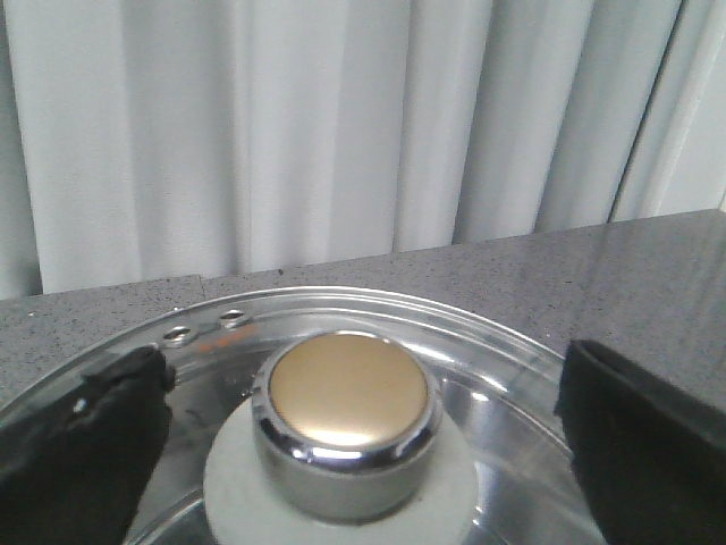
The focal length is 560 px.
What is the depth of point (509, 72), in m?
0.560
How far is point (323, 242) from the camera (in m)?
0.550
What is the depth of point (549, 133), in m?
0.586
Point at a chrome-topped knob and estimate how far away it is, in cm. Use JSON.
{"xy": [346, 405], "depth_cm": 12.5}
